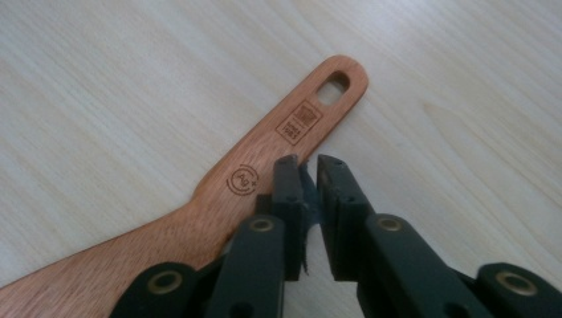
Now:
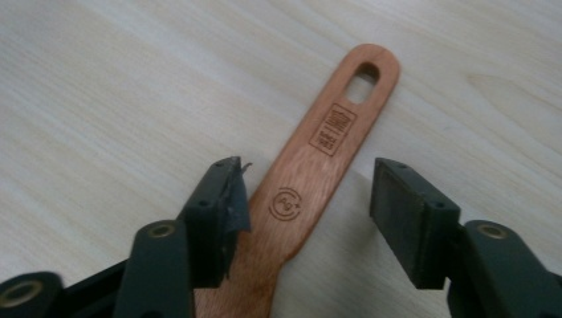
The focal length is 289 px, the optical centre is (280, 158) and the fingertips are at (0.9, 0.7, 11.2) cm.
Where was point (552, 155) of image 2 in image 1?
[478, 184]
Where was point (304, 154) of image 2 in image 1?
[269, 139]
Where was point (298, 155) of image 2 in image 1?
[263, 139]
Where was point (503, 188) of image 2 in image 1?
[436, 205]
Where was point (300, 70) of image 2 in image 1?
[279, 65]
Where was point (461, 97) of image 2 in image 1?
[416, 121]
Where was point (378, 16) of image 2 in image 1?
[358, 36]
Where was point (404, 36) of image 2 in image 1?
[377, 58]
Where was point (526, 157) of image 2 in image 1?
[459, 181]
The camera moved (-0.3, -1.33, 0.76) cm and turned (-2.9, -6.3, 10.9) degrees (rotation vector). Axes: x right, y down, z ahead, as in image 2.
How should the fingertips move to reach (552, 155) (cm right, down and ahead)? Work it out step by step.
In image 1: (478, 184)
Lens distortion: small
Without the rotation = (478, 184) rotated by (2.9, 6.3, -10.9) degrees = (529, 127)
Parallax in y = 127 - 155 = -28 px
Pixels from centre = 127 - 158 = -31 px
Depth = (focal length * move down - pixels from centre * move ahead) / parallax = (289 * (-1.33) - (-31) * 0.76) / (-28) = (-384.37 - (-23.56)) / (-28) = -360.81 / (-28) = 12.9 cm
Right of the camera = (x - centre x) * depth / focal length = (552 - 280) * 12.9 / 289 = 12.1 cm
Down from the camera = (y - centre y) * depth / focal length = (155 - 158) * 12.9 / 289 = -0.1 cm
Offset = (right, down, depth) - fingertips = (12.1, -0.1, 12.9) - (0.9, 0.7, 11.2) = (11.2, -0.8, 1.7) cm
Would closing now pinch that exact spot? no
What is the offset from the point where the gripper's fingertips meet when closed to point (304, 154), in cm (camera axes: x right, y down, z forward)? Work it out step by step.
In image 1: (269, 139)
Lens distortion: small
Without the rotation = (269, 139) rotated by (2.9, 6.3, -10.9) degrees = (296, 124)
Parallax in y = 124 - 154 = -30 px
Pixels from centre = 124 - 158 = -34 px
Depth = (focal length * move down - pixels from centre * move ahead) / parallax = (289 * (-1.33) - (-34) * 0.76) / (-30) = (-384.37 - (-25.84)) / (-30) = -358.53 / (-30) = 12.0 cm
Right of the camera = (x - centre x) * depth / focal length = (304 - 280) * 12.0 / 289 = 1.0 cm
Down from the camera = (y - centre y) * depth / focal length = (154 - 158) * 12.0 / 289 = -0.2 cm
Offset = (right, down, depth) - fingertips = (1.0, -0.2, 12.0) - (0.9, 0.7, 11.2) = (0.1, -0.9, 0.8) cm
Would closing now pinch that exact spot? maybe
